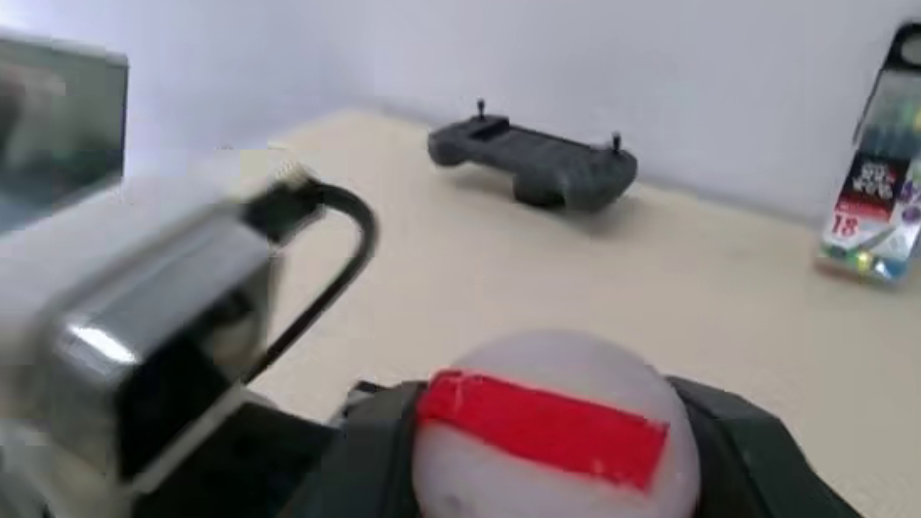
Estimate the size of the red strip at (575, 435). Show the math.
Actual size: about 3.1 cm
Opposite edges: (424, 393), (657, 458)
Apparent size = sqrt((657 - 424)^2 + (458 - 393)^2) = 242 px
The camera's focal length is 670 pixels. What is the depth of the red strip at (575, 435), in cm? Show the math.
Distance = focal length * actual size / apparent size = 670 * 3.1 / 242 = 8.6 cm
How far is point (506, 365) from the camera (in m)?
0.091
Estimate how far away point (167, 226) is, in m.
0.117
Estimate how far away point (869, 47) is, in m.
0.554
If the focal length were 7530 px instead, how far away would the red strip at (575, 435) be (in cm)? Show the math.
Distance = focal length * actual size / apparent size = 7530 * 3.1 / 242 = 96.5 cm
